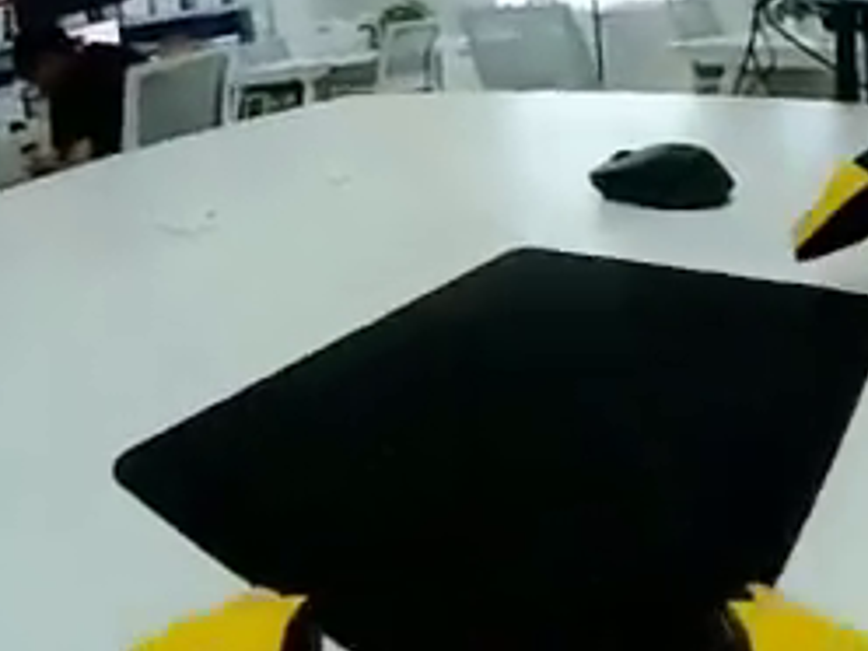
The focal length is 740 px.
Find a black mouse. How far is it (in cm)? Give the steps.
Pixel: (663, 176)
Opposite edges: (589, 176), (733, 176)
Span in pixels = 733 - 589 = 144 px
Real span ≈ 9.9 cm
Distance = focal length × real span / span in pixels = 740 × 9.9 / 144 = 50.9 cm
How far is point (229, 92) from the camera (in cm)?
224.6
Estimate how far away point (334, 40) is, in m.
4.307
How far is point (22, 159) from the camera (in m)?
2.270
